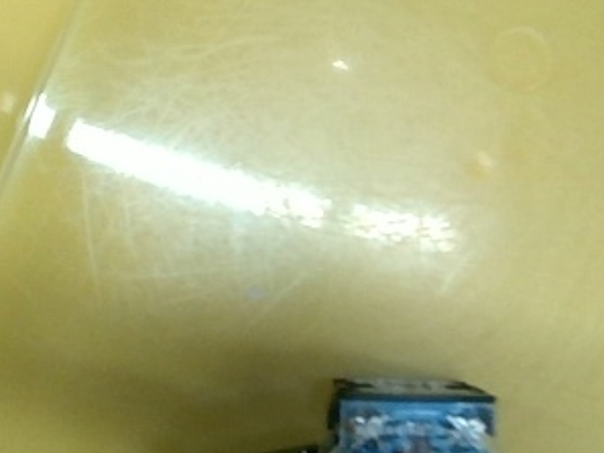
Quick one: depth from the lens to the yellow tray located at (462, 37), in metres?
Approximately 0.195 metres
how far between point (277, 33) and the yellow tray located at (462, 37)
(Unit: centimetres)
Approximately 4.6 centimetres
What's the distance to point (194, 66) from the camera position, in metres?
Approximately 0.192 metres
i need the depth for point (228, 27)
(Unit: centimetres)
Approximately 19.3 centimetres
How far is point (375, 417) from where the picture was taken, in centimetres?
Approximately 15.8 centimetres
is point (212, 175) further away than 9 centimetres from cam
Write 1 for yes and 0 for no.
1
